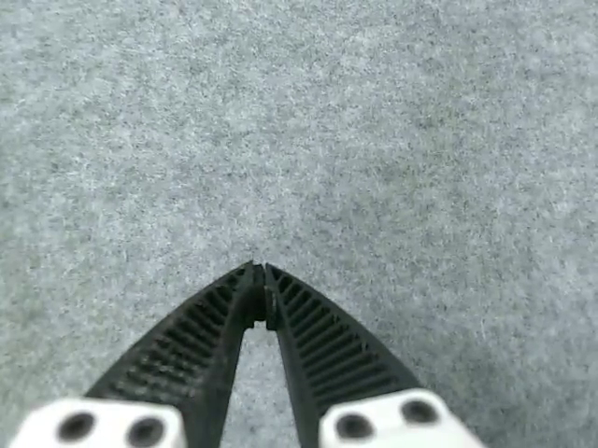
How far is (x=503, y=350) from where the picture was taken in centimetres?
17.2

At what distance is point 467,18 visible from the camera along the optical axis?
20.6cm

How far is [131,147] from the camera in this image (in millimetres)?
190

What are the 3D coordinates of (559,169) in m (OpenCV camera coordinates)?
(0.118, -0.022, 0.190)

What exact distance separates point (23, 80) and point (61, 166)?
4.6cm

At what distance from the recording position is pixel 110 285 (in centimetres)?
17.9

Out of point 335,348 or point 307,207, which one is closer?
point 335,348

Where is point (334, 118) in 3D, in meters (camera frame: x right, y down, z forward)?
(0.019, -0.046, 0.194)

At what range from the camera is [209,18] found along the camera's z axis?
0.667 feet

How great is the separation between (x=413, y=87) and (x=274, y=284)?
12.6 cm

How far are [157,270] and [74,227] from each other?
0.04m

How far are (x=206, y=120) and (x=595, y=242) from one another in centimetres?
17.7

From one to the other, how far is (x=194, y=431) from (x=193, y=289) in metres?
0.10

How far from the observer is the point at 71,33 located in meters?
0.20

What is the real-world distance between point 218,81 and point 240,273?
107 mm

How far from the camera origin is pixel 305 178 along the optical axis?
0.617 feet

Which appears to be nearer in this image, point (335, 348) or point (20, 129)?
point (335, 348)

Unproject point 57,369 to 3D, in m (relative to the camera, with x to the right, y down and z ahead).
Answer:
(-0.095, 0.061, 0.172)

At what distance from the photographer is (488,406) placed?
16.7cm

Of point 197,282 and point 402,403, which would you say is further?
point 197,282

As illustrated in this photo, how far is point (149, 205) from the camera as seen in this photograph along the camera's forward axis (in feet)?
0.61
